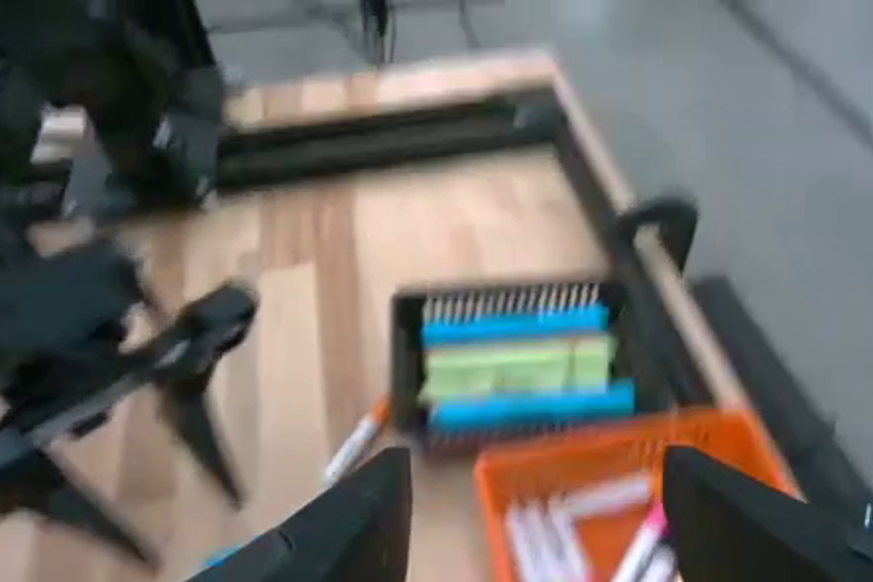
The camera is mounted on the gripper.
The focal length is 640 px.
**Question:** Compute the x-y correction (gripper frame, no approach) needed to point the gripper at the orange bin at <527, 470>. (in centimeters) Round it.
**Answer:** right by 2 centimeters and down by 12 centimeters

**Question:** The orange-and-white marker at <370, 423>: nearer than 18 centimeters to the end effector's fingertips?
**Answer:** no

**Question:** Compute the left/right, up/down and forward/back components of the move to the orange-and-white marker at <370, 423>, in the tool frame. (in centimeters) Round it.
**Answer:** left by 8 centimeters, down by 12 centimeters and forward by 26 centimeters

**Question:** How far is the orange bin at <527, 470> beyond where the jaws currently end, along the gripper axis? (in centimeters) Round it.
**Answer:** approx. 20 centimeters

